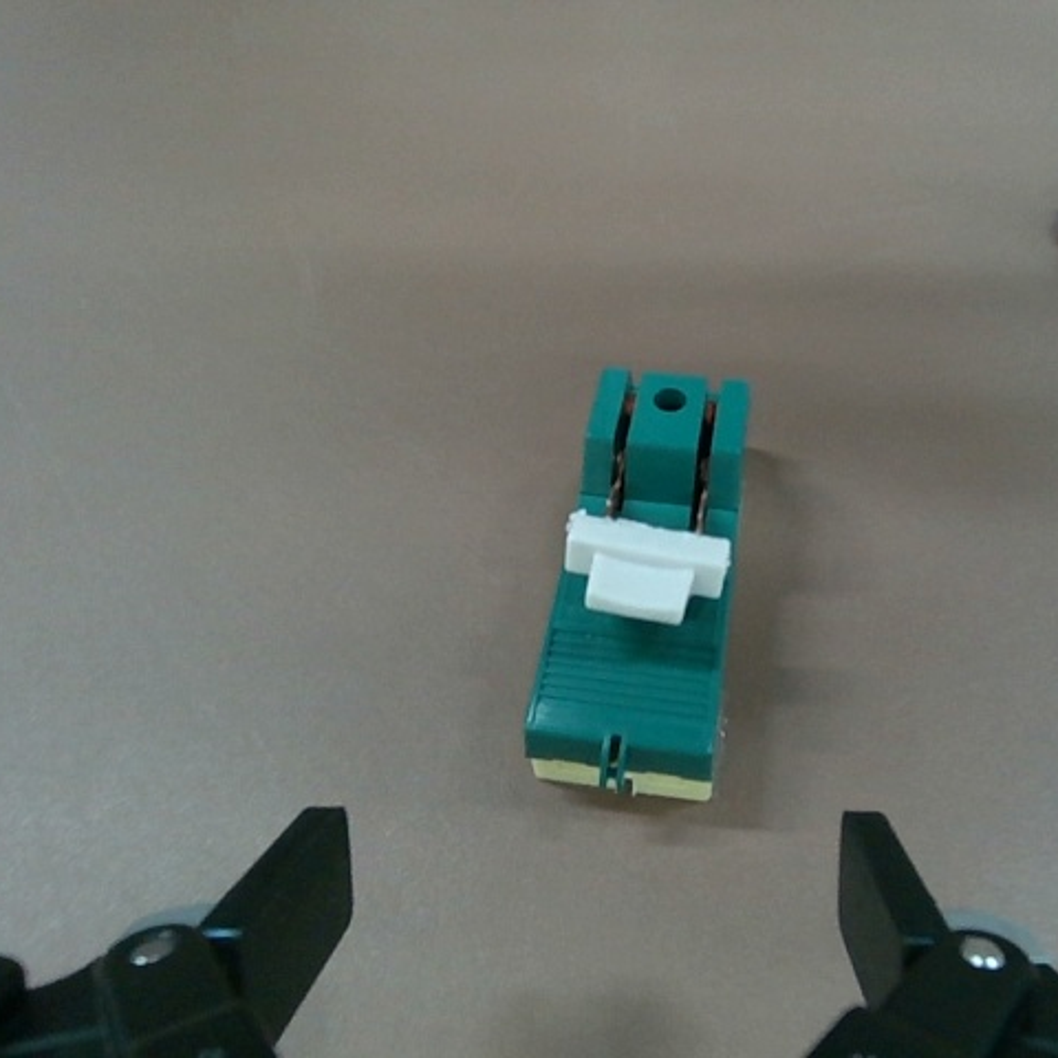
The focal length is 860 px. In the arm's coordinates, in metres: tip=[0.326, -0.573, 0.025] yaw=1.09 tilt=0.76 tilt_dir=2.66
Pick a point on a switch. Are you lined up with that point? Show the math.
Switch: at (646, 642)
Spot straight below the gripper: (604, 912)
Error right in the image ≈ 0.010 m
Error up in the image ≈ 0.053 m
Image right, in the arm's axes = (cos(yaw), sin(yaw)) = (cos(1.09), sin(1.09)) = (0.462, 0.887)
Image up, in the arm's axes = (-sin(yaw), cos(yaw)) = (-0.887, 0.462)
Move = error right * image right + error up * image up = 0.010 * (0.462, 0.887) + 0.053 * (-0.887, 0.462) = (-0.042, 0.033) m
Target = tip + move = (0.326, -0.573) + (-0.042, 0.033) = (0.284, -0.540) m
Length of the move = sqrt((-0.042)^2 + 0.033^2) = 0.053 m
Lined up (within 0.02 m)? 0.053 >= 0.02, so no
